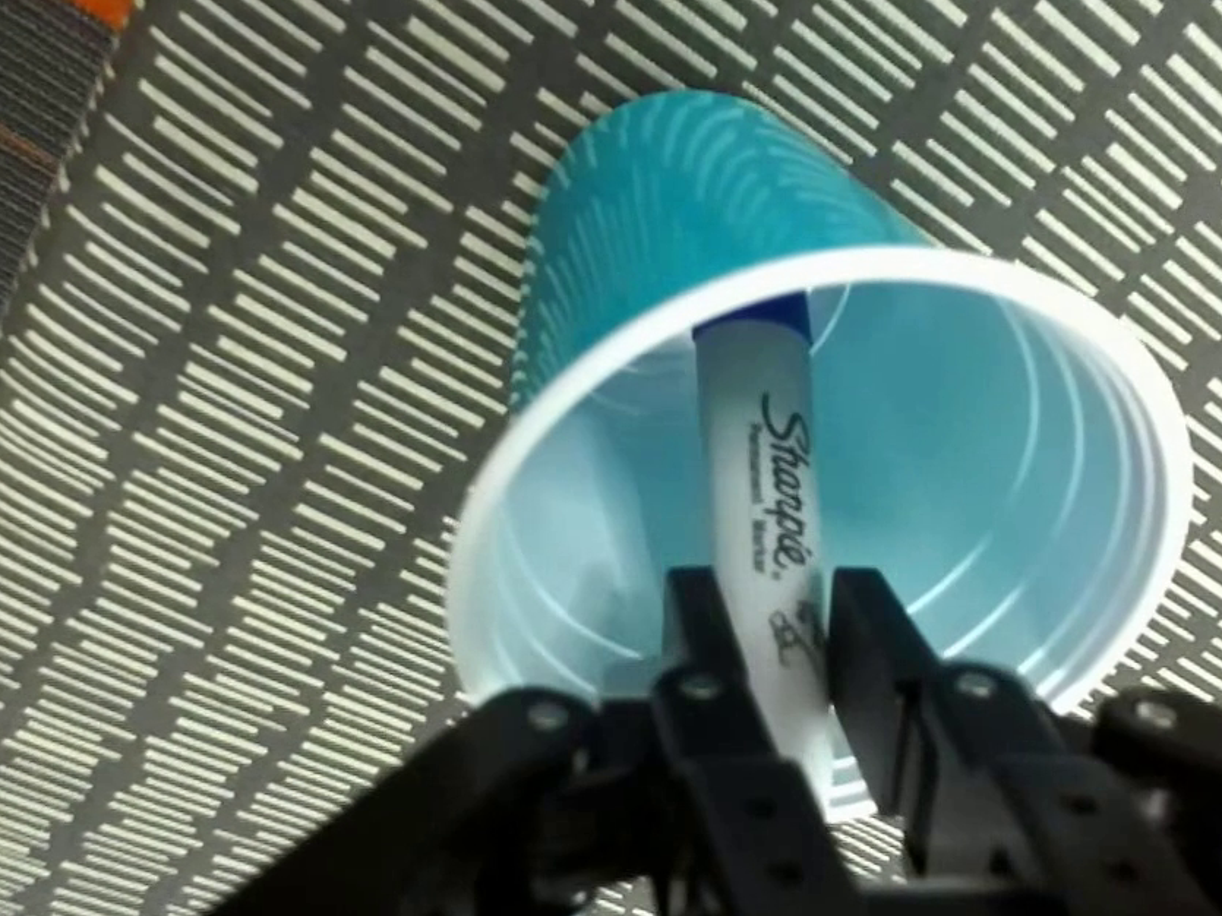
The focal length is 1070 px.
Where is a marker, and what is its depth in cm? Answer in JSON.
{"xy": [758, 445], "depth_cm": 17.3}
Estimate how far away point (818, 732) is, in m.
0.16
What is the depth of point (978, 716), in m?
0.12
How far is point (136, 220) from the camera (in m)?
0.22
